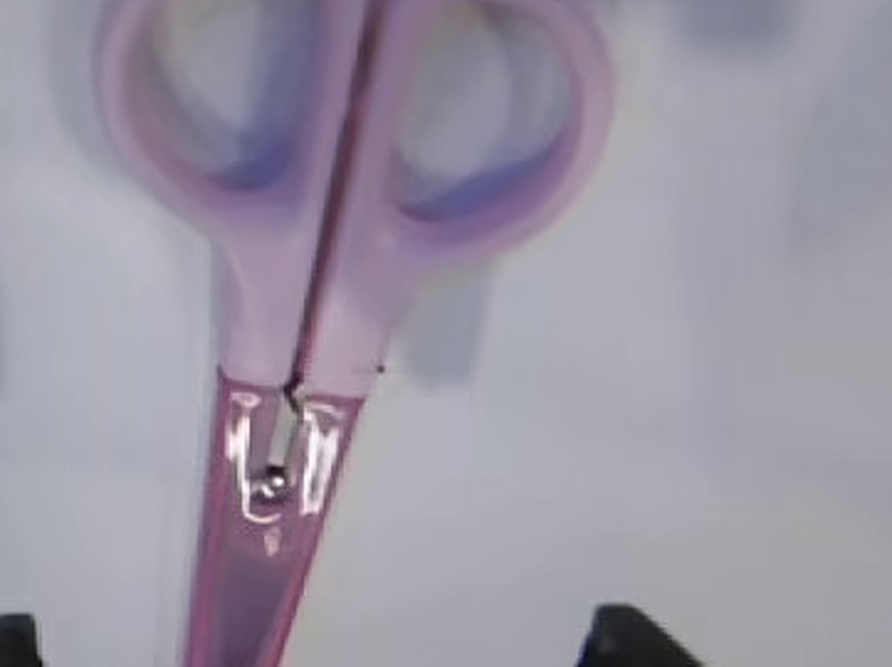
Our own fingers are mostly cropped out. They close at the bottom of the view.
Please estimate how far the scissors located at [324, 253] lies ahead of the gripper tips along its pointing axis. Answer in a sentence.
Depth-wise, along the approach, the scissors located at [324, 253] lies in front of the fingers by 31 mm.
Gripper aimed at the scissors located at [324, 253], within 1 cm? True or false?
false
